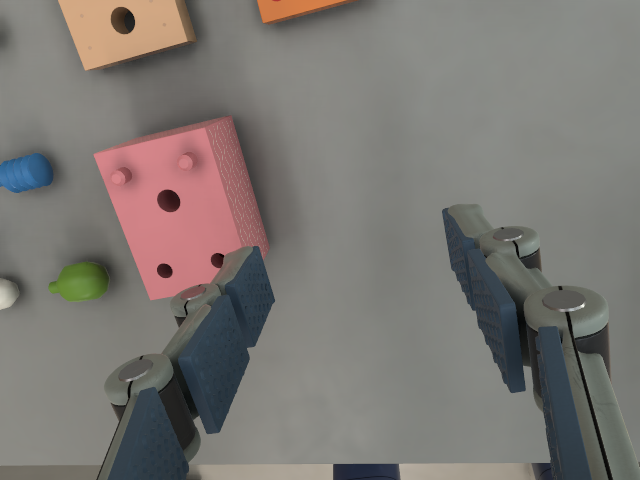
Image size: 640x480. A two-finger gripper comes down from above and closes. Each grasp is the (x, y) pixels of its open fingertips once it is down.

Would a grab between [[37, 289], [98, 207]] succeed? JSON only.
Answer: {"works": false, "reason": "slips"}

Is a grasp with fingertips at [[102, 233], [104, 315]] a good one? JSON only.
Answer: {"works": true}

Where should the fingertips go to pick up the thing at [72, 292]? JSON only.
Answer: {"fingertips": [[52, 269], [131, 279]]}

